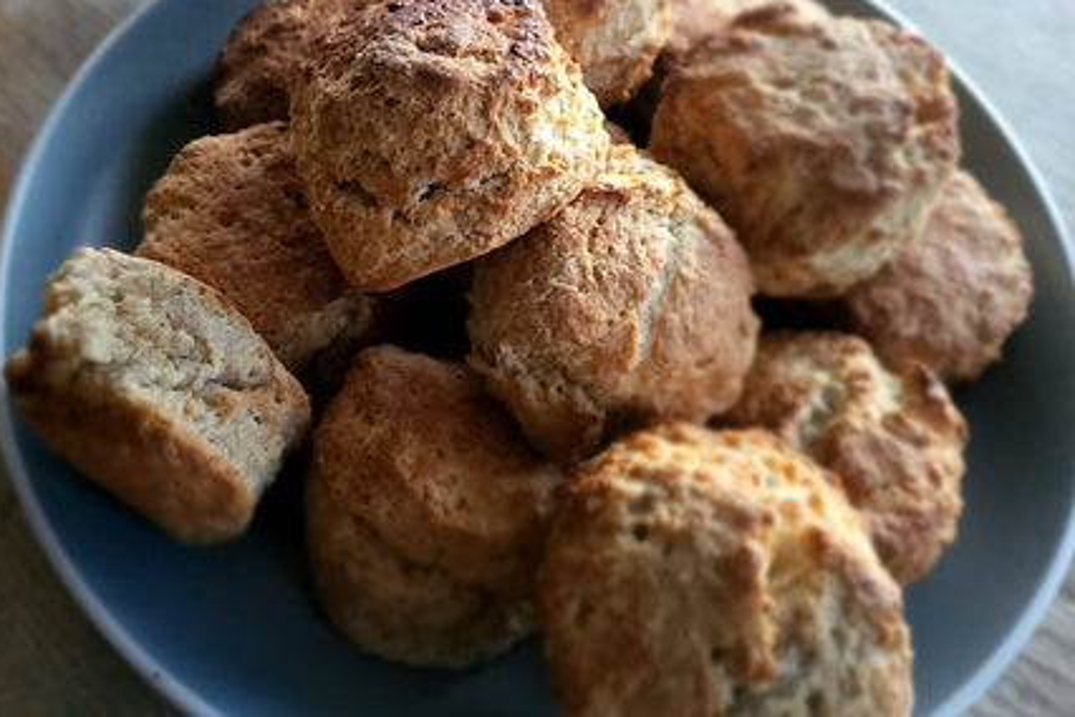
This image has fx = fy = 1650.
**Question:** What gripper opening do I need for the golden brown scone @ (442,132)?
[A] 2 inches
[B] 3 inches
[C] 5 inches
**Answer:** [A] 2 inches

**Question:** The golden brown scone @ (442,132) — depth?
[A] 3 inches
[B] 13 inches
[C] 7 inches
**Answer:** [B] 13 inches

